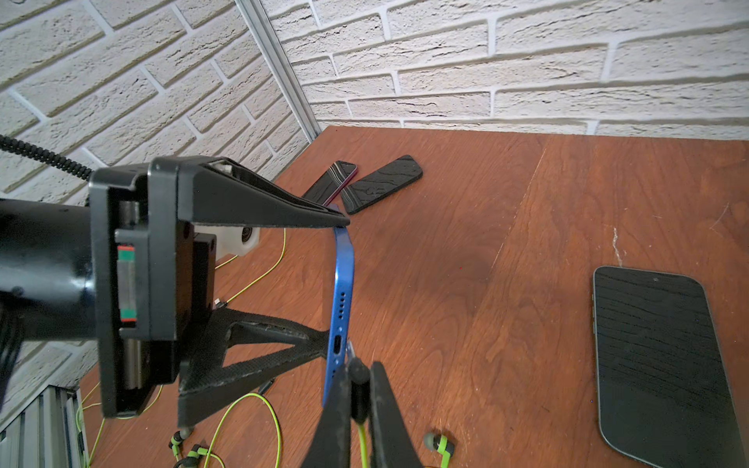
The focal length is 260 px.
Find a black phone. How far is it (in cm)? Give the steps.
Pixel: (402, 172)
Endpoints: (343, 203), (417, 164)
Size in pixels = √((417 - 343)² + (203 - 164)²) = 84 px
Physical size ≈ 14.5 cm
Depth = focal length × physical size / size in pixels = 260 × 14.5 / 84 = 44.9 cm
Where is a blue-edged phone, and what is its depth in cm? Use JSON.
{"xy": [344, 247], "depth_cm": 12.6}
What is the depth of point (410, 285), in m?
0.33
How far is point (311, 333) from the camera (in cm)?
17.1
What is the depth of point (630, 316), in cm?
22.9
